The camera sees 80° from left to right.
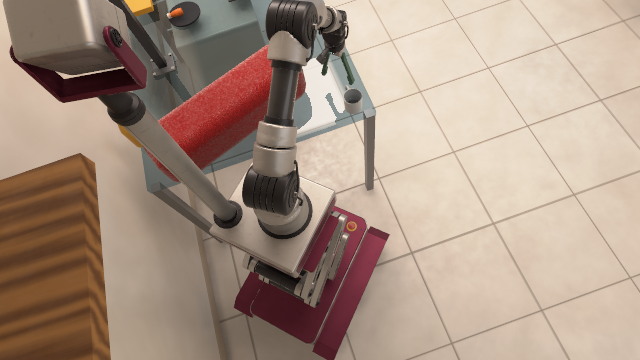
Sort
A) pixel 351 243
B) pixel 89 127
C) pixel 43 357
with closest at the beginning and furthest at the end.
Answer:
1. pixel 43 357
2. pixel 89 127
3. pixel 351 243

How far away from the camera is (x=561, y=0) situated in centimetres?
252.3

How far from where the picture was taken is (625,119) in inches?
84.08

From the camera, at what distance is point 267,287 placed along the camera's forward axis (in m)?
1.720

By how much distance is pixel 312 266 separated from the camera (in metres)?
1.165

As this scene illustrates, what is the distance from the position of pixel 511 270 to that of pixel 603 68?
4.552 ft

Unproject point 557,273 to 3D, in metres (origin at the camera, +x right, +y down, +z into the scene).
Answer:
(1.145, 0.451, 1.857)

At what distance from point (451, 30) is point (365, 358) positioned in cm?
206.2

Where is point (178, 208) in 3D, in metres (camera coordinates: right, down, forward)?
(-0.595, 0.120, 1.620)

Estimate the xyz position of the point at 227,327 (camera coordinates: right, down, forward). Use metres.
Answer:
(-0.465, 0.741, 1.934)

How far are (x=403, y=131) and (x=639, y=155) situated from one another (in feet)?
4.051

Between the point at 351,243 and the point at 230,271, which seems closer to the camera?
the point at 351,243

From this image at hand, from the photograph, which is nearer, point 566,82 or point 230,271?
point 230,271

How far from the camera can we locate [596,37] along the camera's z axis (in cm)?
237.5

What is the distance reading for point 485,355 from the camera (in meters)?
1.753

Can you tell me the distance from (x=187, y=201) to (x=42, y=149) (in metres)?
1.063

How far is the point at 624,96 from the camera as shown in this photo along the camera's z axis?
219.3 cm

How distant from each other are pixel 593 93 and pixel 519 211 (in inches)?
34.89

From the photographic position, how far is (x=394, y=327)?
72.61 inches

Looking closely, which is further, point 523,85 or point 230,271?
point 523,85

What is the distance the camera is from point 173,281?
158.8cm

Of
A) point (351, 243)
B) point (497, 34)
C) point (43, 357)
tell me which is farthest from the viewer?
point (497, 34)

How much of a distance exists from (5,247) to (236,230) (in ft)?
1.762
